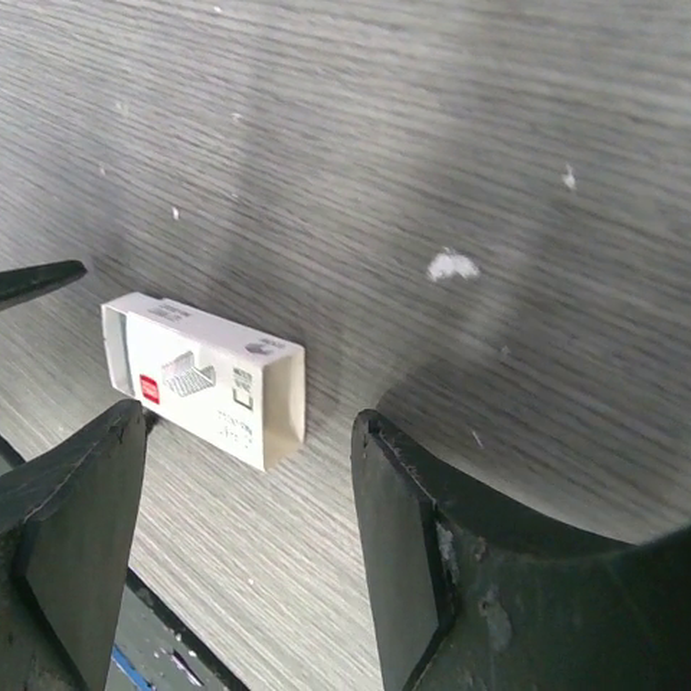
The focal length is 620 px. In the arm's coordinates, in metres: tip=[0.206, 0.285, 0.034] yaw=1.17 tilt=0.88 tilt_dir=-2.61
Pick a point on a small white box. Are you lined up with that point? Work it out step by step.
Small white box: at (210, 373)
Going straight down, the gripper lands at: (262, 409)
Gap right in the picture ~ -0.017 m
Gap up in the picture ~ 0.005 m
Picture right, in the arm's axes = (cos(yaw), sin(yaw)) = (cos(1.17), sin(1.17)) = (0.390, 0.921)
Picture up, in the arm's axes = (-sin(yaw), cos(yaw)) = (-0.921, 0.390)
Move = gap right * picture right + gap up * picture up = -0.017 * (0.390, 0.921) + 0.005 * (-0.921, 0.390) = (-0.011, -0.014) m
New position = tip + move = (0.206, 0.285) + (-0.011, -0.014) = (0.195, 0.271) m
Length of the move = sqrt((-0.011)**2 + (-0.014)**2) = 0.018 m
Lined up (within 0.02 m)? 0.018 < 0.02, so yes
